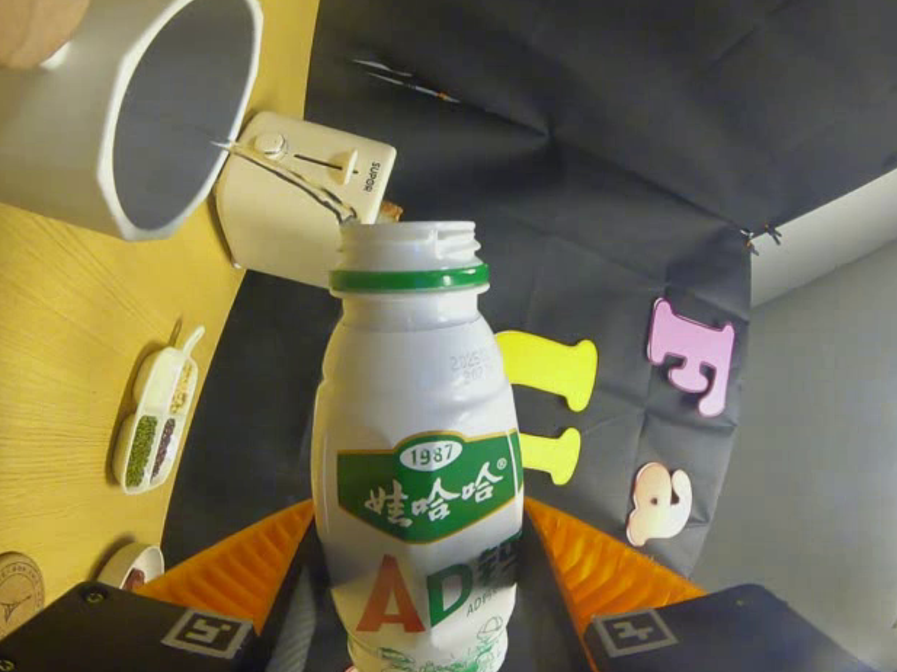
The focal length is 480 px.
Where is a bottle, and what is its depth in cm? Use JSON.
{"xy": [419, 482], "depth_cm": 10.0}
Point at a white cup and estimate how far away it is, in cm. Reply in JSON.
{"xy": [83, 136], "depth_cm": 9.0}
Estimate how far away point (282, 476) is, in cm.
76.8
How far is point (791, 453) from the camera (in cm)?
201.0
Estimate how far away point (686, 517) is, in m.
1.058
